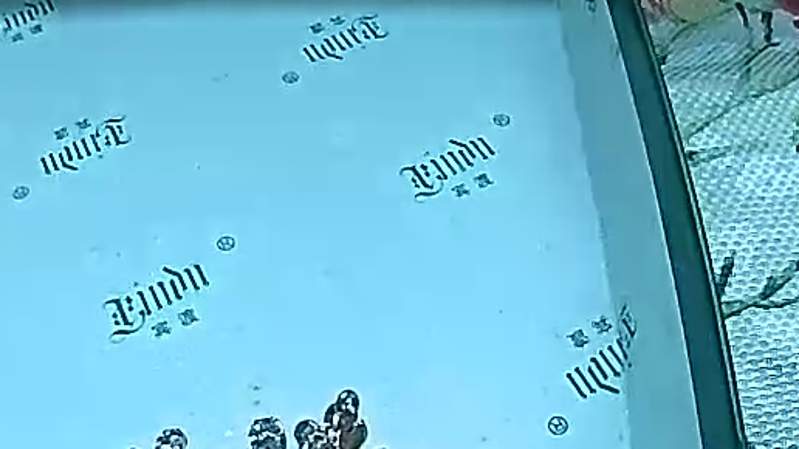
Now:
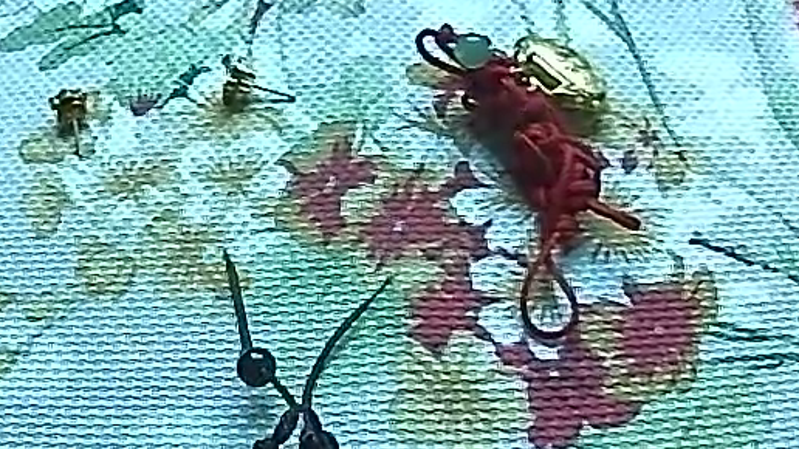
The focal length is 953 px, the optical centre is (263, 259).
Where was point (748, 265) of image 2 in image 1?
out of view
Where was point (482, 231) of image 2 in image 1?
out of view
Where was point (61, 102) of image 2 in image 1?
out of view
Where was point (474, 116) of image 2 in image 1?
out of view
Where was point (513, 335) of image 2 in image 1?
out of view
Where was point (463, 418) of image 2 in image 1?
out of view
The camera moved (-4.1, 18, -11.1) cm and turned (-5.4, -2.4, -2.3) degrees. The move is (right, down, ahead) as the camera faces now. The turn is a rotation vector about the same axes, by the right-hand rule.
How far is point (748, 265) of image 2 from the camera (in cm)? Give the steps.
In image 1: out of view, so can't triangulate
Depth ≈ 15.4 cm
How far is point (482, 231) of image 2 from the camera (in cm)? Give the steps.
In image 1: out of view, so can't triangulate
Depth ≈ 16.4 cm
